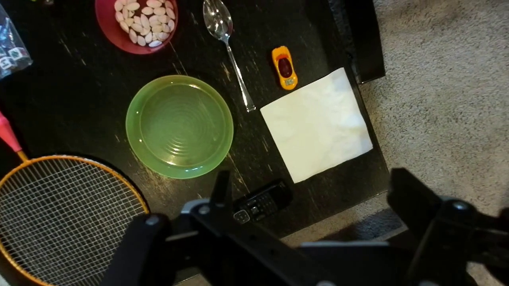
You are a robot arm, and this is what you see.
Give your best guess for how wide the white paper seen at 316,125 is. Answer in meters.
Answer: About 0.167 meters, judging by the image.
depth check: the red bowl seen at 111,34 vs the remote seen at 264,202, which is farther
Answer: It's the remote.
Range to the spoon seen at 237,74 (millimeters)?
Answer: 506 millimeters or so.
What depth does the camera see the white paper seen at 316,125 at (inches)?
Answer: About 21.2 inches from the camera.
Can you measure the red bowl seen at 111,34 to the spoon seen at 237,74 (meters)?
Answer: Approximately 0.214 meters.
